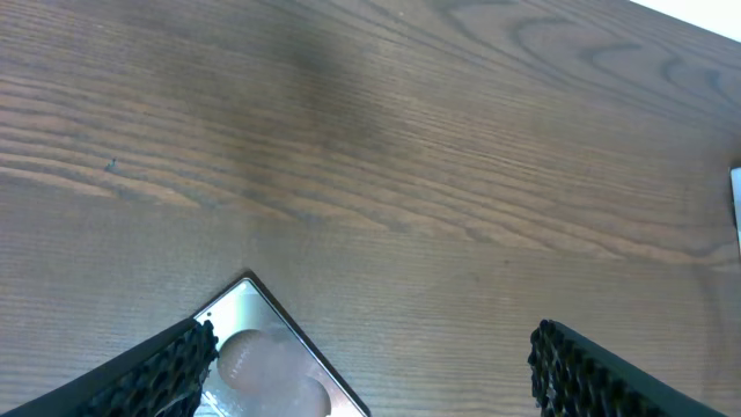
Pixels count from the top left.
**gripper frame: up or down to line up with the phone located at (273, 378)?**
down

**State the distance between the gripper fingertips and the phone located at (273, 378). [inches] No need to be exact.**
9

